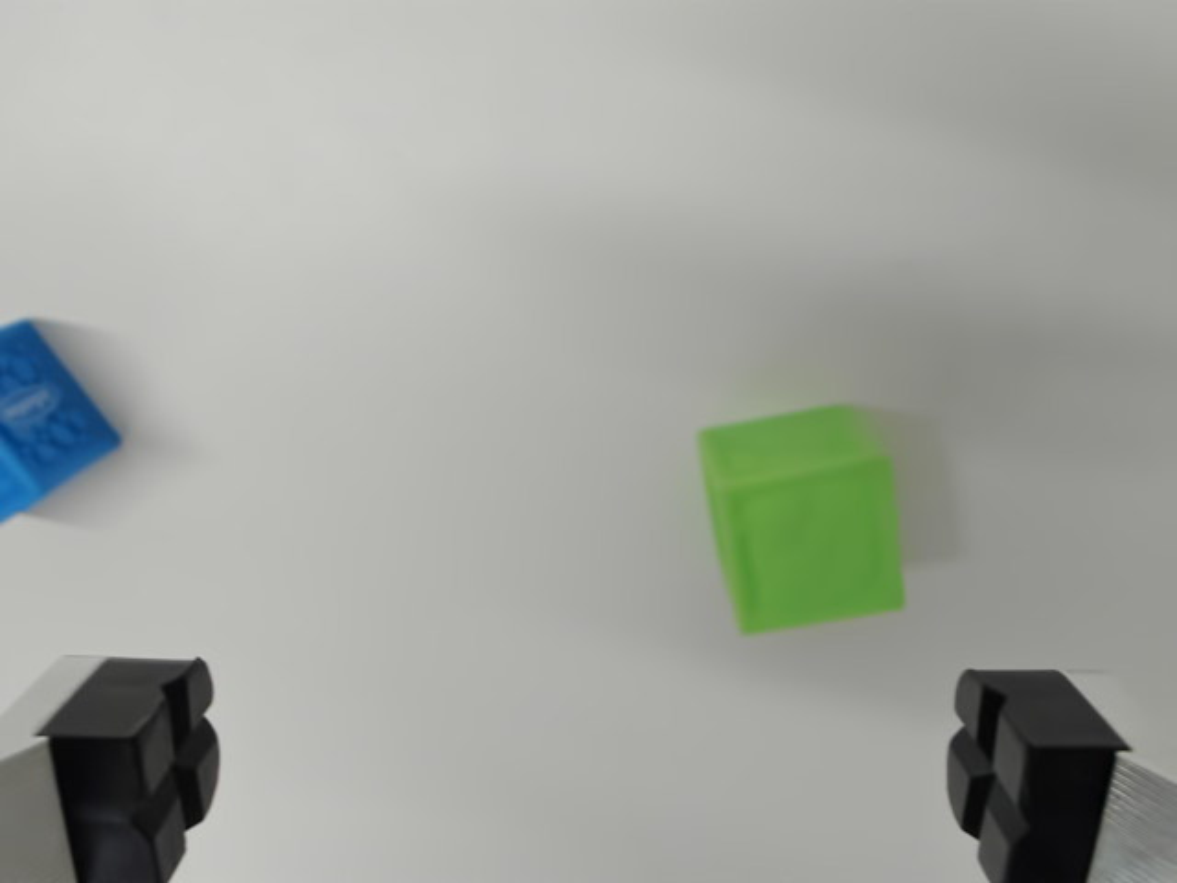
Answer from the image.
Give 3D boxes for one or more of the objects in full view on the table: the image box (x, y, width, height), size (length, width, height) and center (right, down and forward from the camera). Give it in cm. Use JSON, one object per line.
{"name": "green block", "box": [699, 407, 204, 226], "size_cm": [5.6, 5.5, 5.6], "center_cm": [7.0, 2.3, 31.5]}

